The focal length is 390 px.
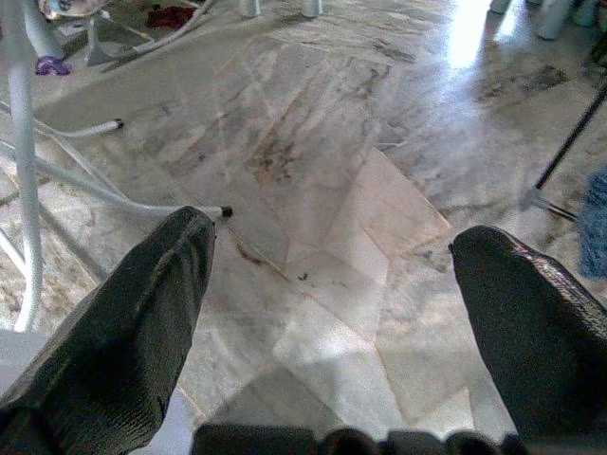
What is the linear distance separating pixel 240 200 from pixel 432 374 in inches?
22.81

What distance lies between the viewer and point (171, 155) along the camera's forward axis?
104.7cm

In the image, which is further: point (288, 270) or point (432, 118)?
point (432, 118)

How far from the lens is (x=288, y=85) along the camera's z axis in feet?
4.101

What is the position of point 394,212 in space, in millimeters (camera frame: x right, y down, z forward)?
(223, -28, 951)

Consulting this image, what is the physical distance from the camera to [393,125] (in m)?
1.146

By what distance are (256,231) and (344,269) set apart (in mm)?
226

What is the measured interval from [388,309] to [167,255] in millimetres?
779

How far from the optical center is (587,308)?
0.064 meters

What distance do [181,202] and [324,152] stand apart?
406mm

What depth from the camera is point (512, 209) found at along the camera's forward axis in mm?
961

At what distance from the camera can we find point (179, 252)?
7.6cm

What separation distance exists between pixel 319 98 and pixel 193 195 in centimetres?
52.2

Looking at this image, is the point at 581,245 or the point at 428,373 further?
the point at 581,245

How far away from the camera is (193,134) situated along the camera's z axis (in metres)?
1.100

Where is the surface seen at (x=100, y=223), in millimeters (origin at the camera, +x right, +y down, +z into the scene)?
(-487, -3, 921)

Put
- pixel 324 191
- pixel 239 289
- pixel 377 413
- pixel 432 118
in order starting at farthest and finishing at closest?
pixel 432 118
pixel 324 191
pixel 239 289
pixel 377 413

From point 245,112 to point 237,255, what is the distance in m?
0.498

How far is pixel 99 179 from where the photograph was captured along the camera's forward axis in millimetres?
993

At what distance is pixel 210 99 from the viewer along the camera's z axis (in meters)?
1.199

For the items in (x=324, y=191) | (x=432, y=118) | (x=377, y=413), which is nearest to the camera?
(x=377, y=413)

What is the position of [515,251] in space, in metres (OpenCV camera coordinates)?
(0.045, 0.006, 0.081)
